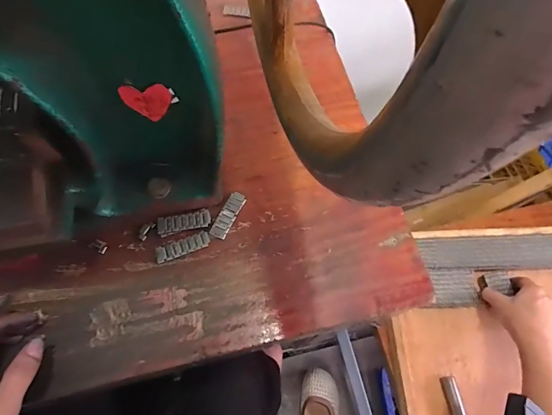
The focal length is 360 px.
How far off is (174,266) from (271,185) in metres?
0.133

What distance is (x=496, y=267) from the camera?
0.563 meters

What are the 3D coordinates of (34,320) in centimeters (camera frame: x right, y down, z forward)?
(-21.7, 10.2, 32.1)

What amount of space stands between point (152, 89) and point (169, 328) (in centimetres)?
21.4

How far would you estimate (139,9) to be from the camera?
27.7cm

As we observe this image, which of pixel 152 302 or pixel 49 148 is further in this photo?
pixel 152 302

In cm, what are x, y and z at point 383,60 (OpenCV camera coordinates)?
(25.5, -34.7, 84.4)

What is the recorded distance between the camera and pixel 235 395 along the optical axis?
47.0 cm

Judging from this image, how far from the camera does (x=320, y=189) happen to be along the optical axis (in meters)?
0.399

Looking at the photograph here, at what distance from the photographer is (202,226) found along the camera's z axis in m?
0.369

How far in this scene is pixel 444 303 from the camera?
542 mm

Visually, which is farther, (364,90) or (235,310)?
(364,90)

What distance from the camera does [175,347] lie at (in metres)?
0.326

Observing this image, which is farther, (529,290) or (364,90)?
(364,90)

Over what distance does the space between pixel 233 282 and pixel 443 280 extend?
0.361 meters

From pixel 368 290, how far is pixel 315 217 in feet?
0.300

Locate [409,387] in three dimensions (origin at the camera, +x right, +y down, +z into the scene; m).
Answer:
(0.182, 0.246, 0.486)

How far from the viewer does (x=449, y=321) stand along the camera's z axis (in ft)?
1.768

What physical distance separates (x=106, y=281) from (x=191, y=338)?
0.337ft

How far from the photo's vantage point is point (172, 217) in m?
0.371

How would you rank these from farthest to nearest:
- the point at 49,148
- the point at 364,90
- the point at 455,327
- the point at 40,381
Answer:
the point at 364,90
the point at 455,327
the point at 40,381
the point at 49,148

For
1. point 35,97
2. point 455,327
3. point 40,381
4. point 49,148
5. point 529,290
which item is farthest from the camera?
point 455,327

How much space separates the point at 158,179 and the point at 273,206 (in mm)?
123
